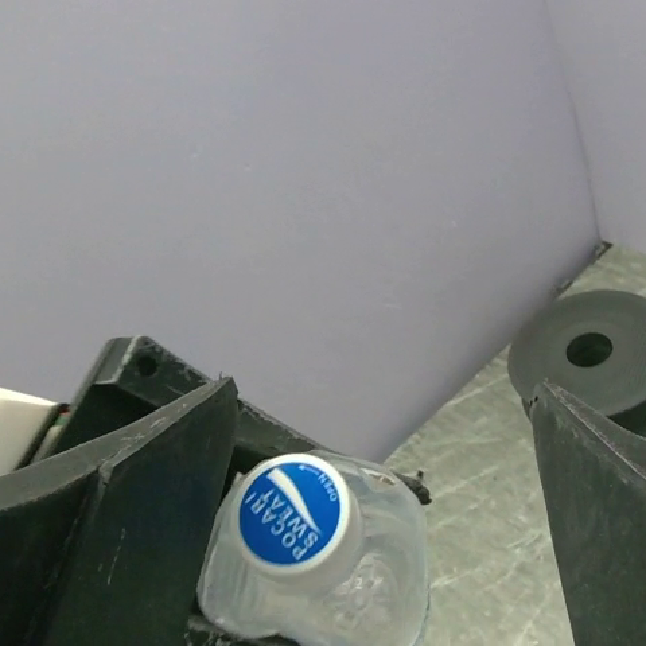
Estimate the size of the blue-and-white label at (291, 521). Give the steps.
Actual size ≈ 2.3 cm
Edges: (291, 463), (291, 564)
Size in the image = 564 - 463 = 101 px
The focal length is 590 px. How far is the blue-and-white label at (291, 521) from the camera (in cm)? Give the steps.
Depth = focal length · actual size / size in the image = 590 · 2.3 / 101 = 13.4 cm
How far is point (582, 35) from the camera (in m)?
0.710
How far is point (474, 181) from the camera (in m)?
0.748
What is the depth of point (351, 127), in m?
0.632
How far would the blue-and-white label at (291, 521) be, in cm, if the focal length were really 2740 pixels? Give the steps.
Depth = focal length · actual size / size in the image = 2740 · 2.3 / 101 = 62.4 cm
